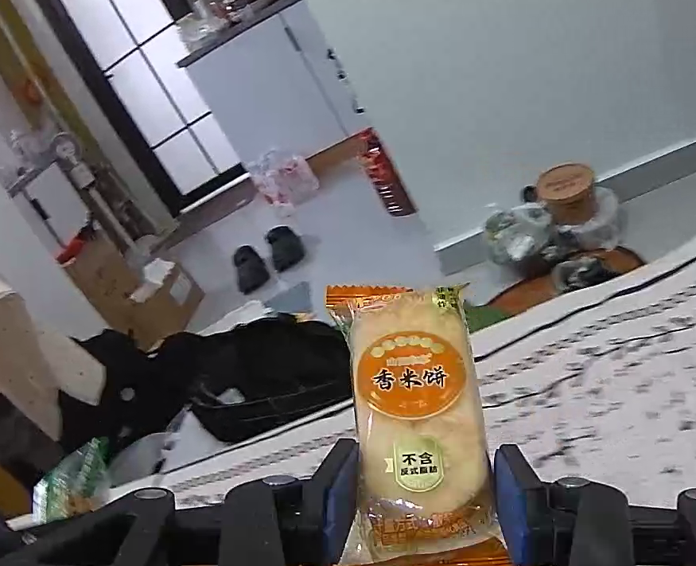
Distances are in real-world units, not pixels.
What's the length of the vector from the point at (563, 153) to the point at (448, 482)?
1.27 meters
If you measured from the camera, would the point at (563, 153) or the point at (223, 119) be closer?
the point at (563, 153)
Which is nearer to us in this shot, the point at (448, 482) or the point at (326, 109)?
the point at (448, 482)
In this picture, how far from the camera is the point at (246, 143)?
2.50 meters
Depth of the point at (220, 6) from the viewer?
2.31 meters
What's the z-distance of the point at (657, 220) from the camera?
1.17 meters
